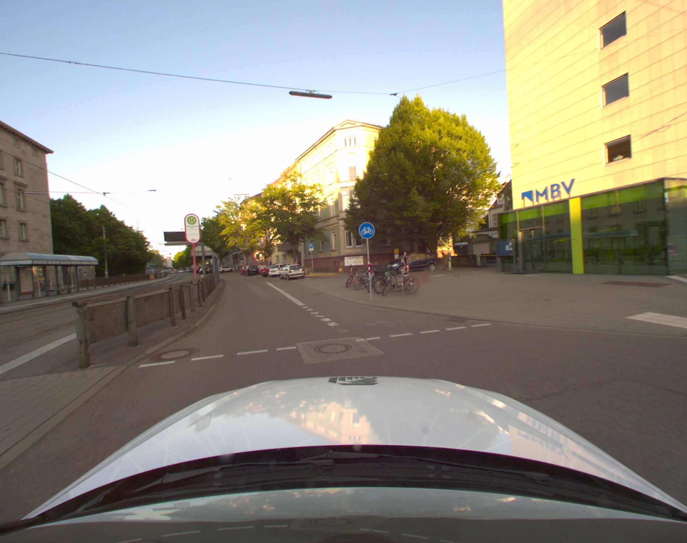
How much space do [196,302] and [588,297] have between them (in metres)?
12.4

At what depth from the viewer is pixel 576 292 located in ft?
31.8

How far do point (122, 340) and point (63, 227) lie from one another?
62.3 metres

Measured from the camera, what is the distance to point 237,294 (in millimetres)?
17611

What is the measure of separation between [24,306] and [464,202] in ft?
101

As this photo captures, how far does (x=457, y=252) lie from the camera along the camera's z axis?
40887 millimetres

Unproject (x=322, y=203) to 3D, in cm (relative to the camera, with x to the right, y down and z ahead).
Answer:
(-233, -739, 3285)

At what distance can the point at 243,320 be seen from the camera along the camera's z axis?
29.2 feet

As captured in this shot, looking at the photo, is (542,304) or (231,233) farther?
(231,233)

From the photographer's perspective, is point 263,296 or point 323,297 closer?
point 323,297

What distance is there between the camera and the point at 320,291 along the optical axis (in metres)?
16.5

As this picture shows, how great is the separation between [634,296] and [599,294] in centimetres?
80

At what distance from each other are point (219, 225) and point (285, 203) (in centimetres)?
2416

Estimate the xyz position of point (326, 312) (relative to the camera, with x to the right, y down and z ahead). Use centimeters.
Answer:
(-54, 130, 971)

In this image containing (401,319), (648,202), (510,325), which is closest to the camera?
(510,325)

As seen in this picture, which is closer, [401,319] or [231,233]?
[401,319]

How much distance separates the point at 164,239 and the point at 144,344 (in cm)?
1019

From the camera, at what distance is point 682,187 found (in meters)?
14.2

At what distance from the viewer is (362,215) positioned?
80.2ft

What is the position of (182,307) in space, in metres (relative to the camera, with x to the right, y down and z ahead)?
(-4.49, 0.98, 8.48)

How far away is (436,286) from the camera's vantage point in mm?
14440

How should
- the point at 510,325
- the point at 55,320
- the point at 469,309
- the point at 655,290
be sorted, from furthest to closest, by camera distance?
the point at 55,320, the point at 655,290, the point at 469,309, the point at 510,325

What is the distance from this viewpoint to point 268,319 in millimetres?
8924
